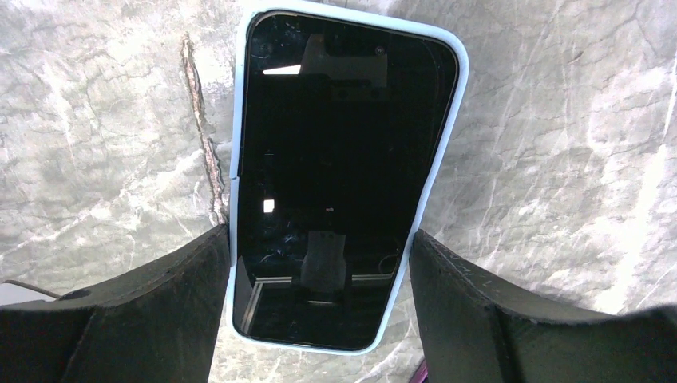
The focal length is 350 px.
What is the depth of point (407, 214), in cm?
13.7
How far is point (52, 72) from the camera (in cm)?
12.3
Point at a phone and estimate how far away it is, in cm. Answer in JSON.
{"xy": [351, 76], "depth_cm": 11.6}
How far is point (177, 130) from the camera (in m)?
0.133
